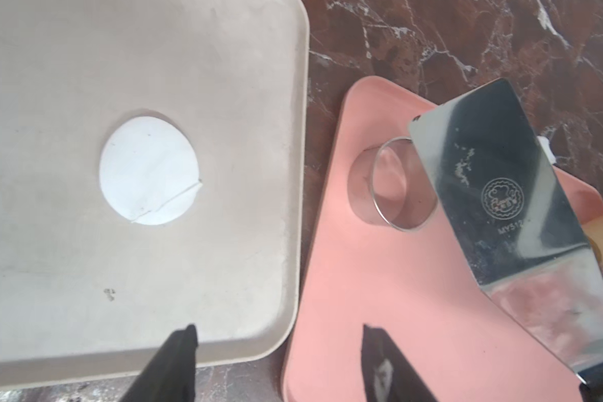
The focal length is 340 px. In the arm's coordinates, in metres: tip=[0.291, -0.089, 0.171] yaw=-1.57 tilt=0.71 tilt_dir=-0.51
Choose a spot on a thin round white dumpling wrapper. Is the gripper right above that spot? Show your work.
Thin round white dumpling wrapper: pixel (148, 161)
Going straight down, the gripper lands at: (189, 260)
Error right in the picture ≈ -0.030 m
Error up in the picture ≈ 0.063 m
Picture right, in the arm's axes = (cos(yaw), sin(yaw)) = (cos(-1.57), sin(-1.57)) = (0.001, -1.000)
Picture up, in the arm's axes = (-sin(yaw), cos(yaw)) = (1.000, 0.001)
Move = error right * picture right + error up * picture up = -0.030 * (0.001, -1.000) + 0.063 * (1.000, 0.001) = (0.063, 0.030) m
Target = tip + move = (0.291, -0.089) + (0.063, 0.030) = (0.354, -0.059) m
Length of the move = sqrt(0.063^2 + 0.030^2) = 0.070 m
Lined up (within 0.02 m)? 0.070 >= 0.02, so no
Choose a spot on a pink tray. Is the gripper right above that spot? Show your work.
Pink tray: pixel (390, 278)
Going straight down, the gripper lands at: (189, 260)
Error right in the picture ≈ 0.172 m
Error up in the picture ≈ -0.025 m
Picture right, in the arm's axes = (cos(yaw), sin(yaw)) = (cos(-1.57), sin(-1.57)) = (0.001, -1.000)
Picture up, in the arm's axes = (-sin(yaw), cos(yaw)) = (1.000, 0.001)
Move = error right * picture right + error up * picture up = 0.172 * (0.001, -1.000) + (-0.025) * (1.000, 0.001) = (-0.025, -0.172) m
Target = tip + move = (0.291, -0.089) + (-0.025, -0.172) = (0.266, -0.261) m
Length of the move = sqrt((-0.025)^2 + (-0.172)^2) = 0.174 m
Lined up (within 0.02 m)? 0.174 >= 0.02, so no
